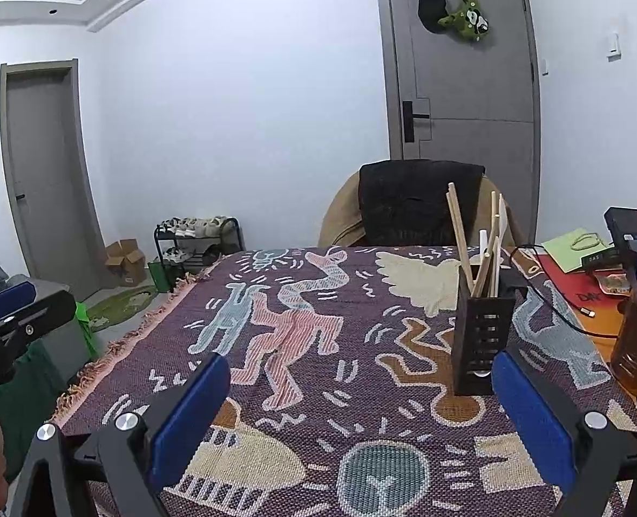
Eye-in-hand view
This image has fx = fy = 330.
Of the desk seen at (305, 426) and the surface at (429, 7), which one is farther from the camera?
When the surface at (429, 7) and the desk seen at (305, 426) are compared by camera distance, the farther is the surface at (429, 7).
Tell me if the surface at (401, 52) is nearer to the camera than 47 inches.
Nope
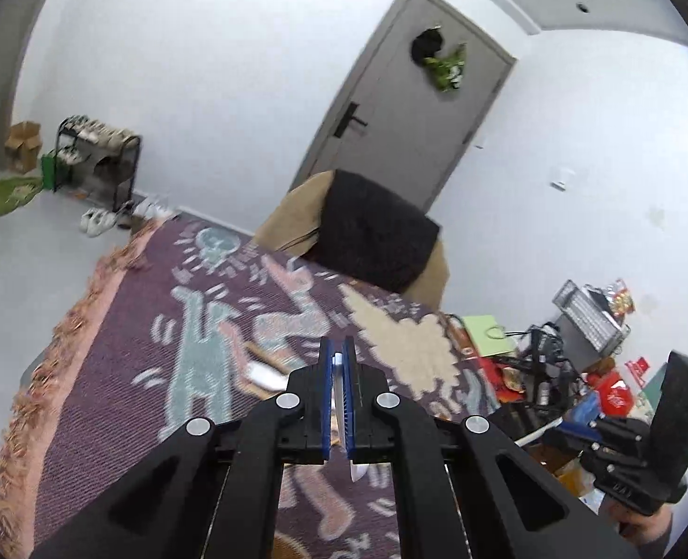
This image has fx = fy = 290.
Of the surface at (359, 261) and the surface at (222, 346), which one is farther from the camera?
When the surface at (222, 346) and the surface at (359, 261) are compared by camera distance, the farther is the surface at (359, 261).
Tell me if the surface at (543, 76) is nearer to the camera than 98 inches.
Yep
